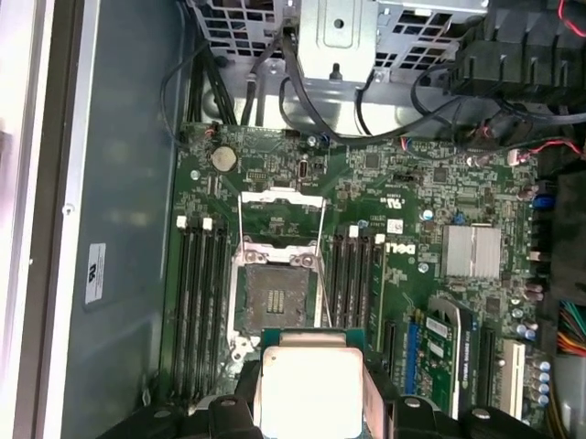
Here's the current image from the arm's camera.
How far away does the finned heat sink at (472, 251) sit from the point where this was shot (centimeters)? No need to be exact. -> 29cm
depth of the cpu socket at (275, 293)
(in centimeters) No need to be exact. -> 30cm
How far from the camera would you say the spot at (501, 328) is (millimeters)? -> 301mm
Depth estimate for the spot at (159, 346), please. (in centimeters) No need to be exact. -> 30cm
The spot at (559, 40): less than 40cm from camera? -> yes
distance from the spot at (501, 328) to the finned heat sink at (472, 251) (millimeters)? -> 72mm
